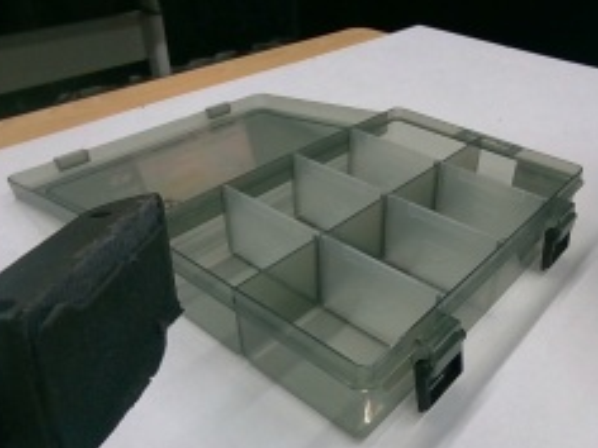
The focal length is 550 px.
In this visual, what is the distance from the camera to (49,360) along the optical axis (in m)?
0.069

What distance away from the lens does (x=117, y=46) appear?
175.8cm

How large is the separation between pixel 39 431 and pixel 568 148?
1.375 feet

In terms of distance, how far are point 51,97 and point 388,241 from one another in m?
1.709

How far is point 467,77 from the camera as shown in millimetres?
537

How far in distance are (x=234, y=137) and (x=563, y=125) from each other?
27.0 centimetres

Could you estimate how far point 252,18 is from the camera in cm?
204.9

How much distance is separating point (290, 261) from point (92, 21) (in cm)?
169.3

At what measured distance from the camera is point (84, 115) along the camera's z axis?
50.7cm

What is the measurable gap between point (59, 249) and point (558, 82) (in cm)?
55.3

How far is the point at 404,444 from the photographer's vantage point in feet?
0.648

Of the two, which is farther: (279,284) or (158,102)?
(158,102)

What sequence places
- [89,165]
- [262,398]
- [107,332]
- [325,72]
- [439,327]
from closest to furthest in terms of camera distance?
[107,332], [439,327], [262,398], [89,165], [325,72]

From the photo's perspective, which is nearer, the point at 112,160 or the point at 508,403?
the point at 508,403

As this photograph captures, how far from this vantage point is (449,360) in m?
0.200

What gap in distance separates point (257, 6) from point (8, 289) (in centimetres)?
212.6

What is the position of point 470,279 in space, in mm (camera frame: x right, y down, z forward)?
(68, 22, 210)

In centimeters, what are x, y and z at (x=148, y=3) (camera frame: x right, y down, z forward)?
(-43.3, -64.5, 171.0)

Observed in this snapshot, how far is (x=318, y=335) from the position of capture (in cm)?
24.6

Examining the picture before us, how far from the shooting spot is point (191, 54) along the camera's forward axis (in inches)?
77.69

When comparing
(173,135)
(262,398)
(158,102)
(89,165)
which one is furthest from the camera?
(158,102)

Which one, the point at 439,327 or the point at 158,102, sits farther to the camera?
the point at 158,102

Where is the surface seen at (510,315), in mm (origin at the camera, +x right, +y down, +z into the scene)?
(102, 44, 252)
